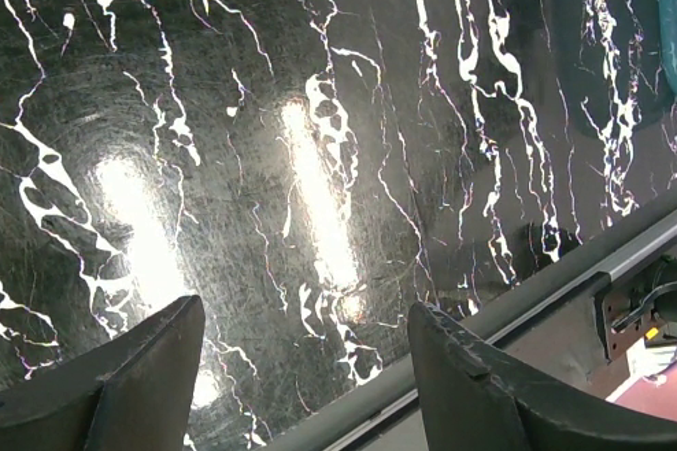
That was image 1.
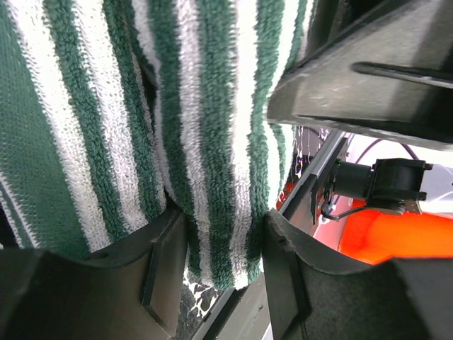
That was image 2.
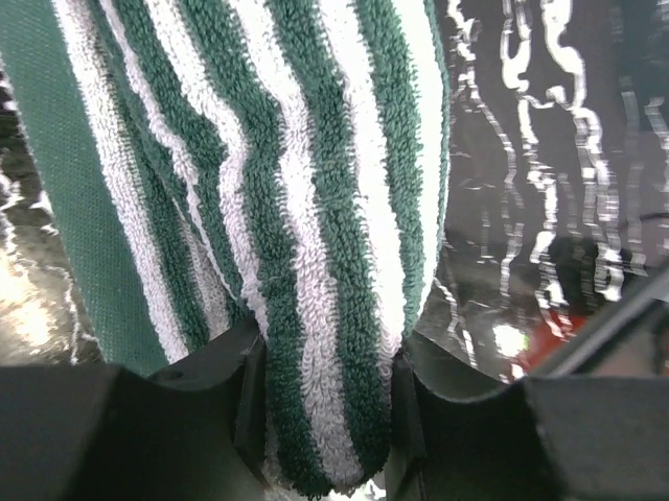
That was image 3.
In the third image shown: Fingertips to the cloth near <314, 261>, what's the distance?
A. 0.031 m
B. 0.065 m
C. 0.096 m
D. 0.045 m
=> B
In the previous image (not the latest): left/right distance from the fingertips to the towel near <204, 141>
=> Left: 0.007 m
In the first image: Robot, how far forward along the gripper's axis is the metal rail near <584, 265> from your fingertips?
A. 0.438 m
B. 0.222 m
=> B
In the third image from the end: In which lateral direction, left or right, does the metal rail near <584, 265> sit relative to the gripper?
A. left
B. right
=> B
